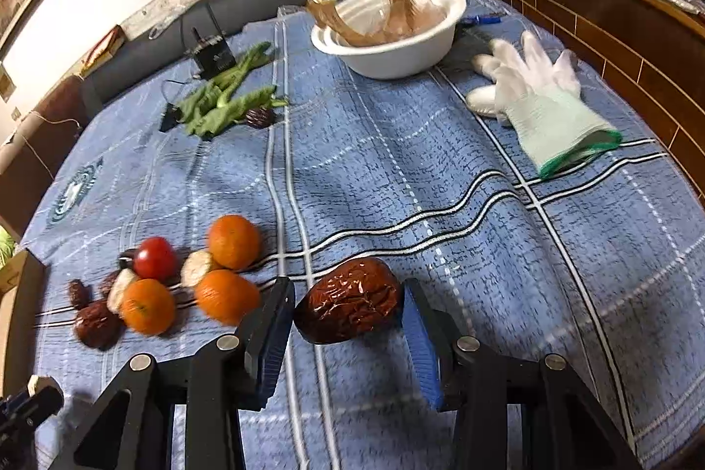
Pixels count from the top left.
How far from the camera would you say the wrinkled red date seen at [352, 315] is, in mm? 108 millimetres from the camera.
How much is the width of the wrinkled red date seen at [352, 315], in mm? Around 28 millimetres, I'd say.
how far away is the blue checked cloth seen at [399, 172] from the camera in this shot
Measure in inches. Somewhere near 7.1 inches.
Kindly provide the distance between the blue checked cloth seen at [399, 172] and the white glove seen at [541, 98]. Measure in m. I get 0.113 metres.
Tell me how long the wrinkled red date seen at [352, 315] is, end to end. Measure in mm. It's 43 millimetres long.
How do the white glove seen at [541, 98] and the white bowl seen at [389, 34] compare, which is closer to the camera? The white glove sits closer.
